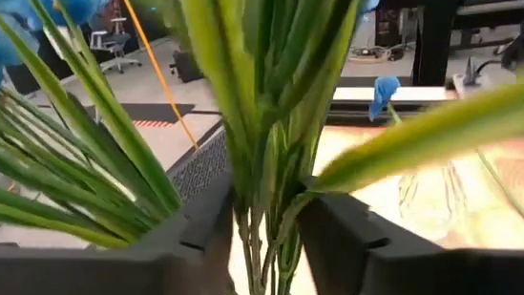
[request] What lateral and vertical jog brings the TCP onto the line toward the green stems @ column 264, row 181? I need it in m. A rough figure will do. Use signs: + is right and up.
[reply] 0.00, 0.01
